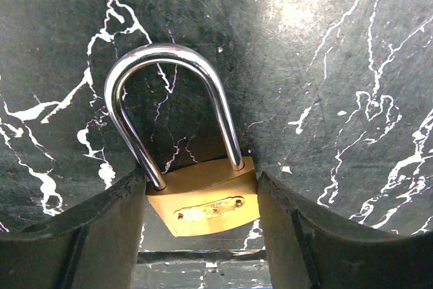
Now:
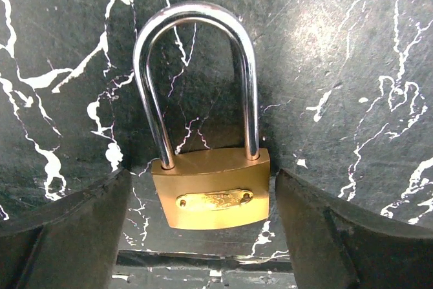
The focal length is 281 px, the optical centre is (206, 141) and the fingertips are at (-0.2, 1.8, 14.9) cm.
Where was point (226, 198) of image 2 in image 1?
[220, 207]
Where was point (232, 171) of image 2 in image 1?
[220, 184]
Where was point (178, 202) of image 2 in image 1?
[175, 216]
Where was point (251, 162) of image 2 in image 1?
[237, 173]
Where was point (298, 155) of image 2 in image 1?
[283, 163]
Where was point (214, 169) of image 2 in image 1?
[204, 184]
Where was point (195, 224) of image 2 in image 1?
[194, 231]
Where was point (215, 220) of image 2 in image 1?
[212, 226]
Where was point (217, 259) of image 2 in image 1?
[212, 252]
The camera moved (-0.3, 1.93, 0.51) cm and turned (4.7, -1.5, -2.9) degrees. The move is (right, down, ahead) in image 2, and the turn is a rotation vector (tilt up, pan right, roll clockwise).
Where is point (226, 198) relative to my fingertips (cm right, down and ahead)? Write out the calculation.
Match in image 1: (220, 207)
Lens distortion: small
Corrected for the turn = (220, 207) rotated by (-4.7, 1.5, 2.9) degrees = (224, 233)
Disparity in y = 233 − 198 = 35 px
Pixels from centre = 233 − 141 = 92 px
Depth = (focal length × move down − pixels from centre × move ahead) / disparity = (281 × 1.93 − 92 × 0.51) / 35 = (542.33 − 46.92) / 35 = 495.41 / 35 = 14.2 cm
Right of the camera = (x − centre x) × depth / focal length = (226 − 206) × 14.2 / 281 = 1.0 cm
Down from the camera = (y − centre y) × depth / focal length = (198 − 141) × 14.2 / 281 = 2.9 cm
Offset = (right, down, depth) − fingertips = (1.0, 2.9, 14.2) − (-0.2, 1.8, 14.9) = (1.2, 1.1, -0.7) cm
Between the fingers? yes
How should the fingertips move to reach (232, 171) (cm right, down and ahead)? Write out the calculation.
Match in image 1: (220, 184)
Lens distortion: small
Corrected for the turn = (220, 184) rotated by (-4.7, 1.5, 2.9) degrees = (225, 209)
Disparity in y = 209 − 171 = 38 px
Pixels from centre = 209 − 141 = 68 px
Depth = (focal length × move down − pixels from centre × move ahead) / disparity = (281 × 1.93 − 68 × 0.51) / 38 = (542.33 − 34.68) / 38 = 507.65 / 38 = 13.4 cm
Right of the camera = (x − centre x) × depth / focal length = (232 − 206) × 13.4 / 281 = 1.2 cm
Down from the camera = (y − centre y) × depth / focal length = (171 − 141) × 13.4 / 281 = 1.4 cm
Offset = (right, down, depth) − fingertips = (1.2, 1.4, 13.4) − (-0.2, 1.8, 14.9) = (1.4, -0.4, -1.5) cm
Between the fingers? maybe
